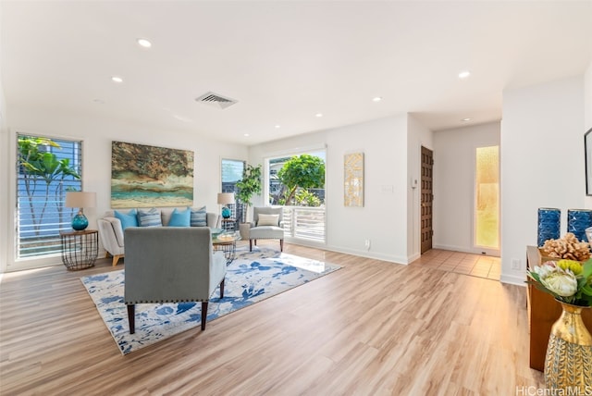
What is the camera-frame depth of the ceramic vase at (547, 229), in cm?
237.3
